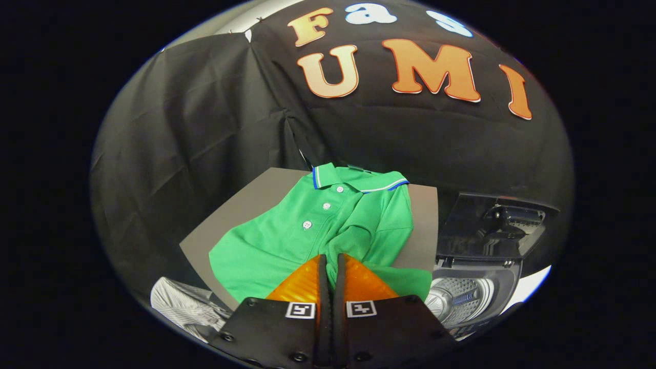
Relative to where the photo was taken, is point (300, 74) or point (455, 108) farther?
point (300, 74)

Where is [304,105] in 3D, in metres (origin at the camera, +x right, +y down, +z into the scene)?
(-0.162, -0.569, 0.843)

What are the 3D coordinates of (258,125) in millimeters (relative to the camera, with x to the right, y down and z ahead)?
(-403, -409, 787)

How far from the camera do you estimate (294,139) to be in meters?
0.984

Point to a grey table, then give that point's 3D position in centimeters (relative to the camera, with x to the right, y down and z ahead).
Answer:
(246, 205), at (-16.4, 3.0, 29.1)

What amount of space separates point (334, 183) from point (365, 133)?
0.646 meters

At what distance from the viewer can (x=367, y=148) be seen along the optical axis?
2.803 ft

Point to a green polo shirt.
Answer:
(318, 231)

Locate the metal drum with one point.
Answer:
[456,300]

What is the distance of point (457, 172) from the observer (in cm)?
65.7

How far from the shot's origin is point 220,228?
0.242 metres

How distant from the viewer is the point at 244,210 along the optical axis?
0.911 ft

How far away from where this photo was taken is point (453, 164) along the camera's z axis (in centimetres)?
64.5

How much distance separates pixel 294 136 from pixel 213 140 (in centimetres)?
49.5

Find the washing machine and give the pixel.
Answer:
[504,279]

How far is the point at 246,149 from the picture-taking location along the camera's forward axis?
0.788 m

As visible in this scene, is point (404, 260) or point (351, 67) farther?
point (351, 67)

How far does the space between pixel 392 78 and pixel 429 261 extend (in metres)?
0.749

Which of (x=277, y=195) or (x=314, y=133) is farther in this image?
(x=314, y=133)

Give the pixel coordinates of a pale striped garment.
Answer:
[184,305]

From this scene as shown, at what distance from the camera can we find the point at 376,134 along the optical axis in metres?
0.769
